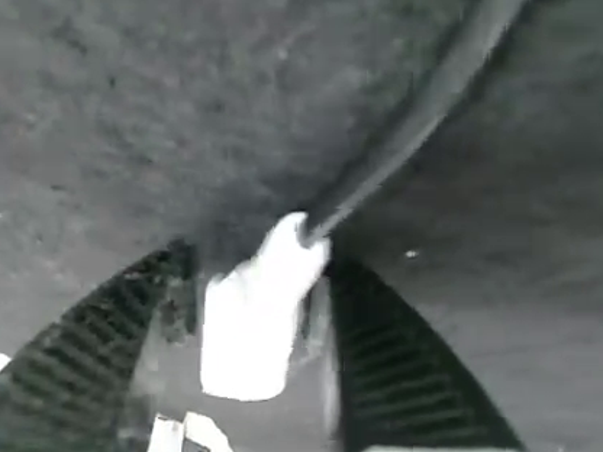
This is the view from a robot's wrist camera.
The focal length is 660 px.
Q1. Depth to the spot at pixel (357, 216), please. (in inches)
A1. 4.1 inches

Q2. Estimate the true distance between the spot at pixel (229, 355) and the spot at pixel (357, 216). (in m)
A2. 0.043 meters

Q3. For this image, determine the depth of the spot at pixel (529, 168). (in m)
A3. 0.084 meters

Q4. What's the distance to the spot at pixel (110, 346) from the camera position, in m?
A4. 0.101 meters

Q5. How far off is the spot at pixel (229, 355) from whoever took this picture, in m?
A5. 0.129 meters

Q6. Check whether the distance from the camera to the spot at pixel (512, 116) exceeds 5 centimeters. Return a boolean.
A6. true

